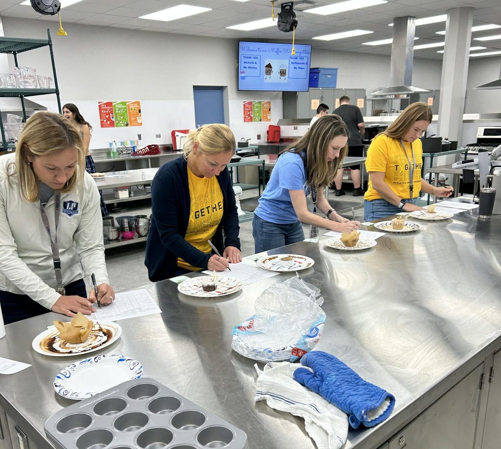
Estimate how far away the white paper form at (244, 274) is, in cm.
185.9
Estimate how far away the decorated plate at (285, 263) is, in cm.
193.5
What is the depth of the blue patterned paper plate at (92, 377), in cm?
110.0
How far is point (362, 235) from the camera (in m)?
2.432
